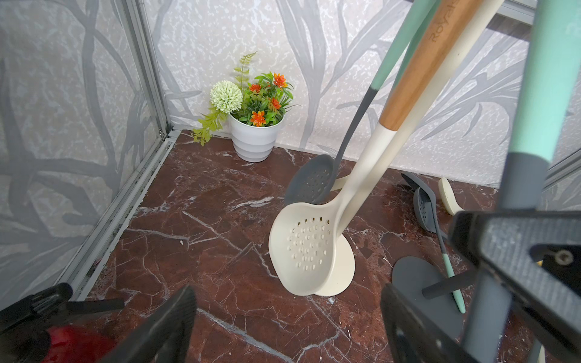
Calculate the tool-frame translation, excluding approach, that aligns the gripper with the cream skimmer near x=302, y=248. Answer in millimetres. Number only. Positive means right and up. [17, -112]
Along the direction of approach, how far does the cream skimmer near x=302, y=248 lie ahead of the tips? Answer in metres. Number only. 0.144
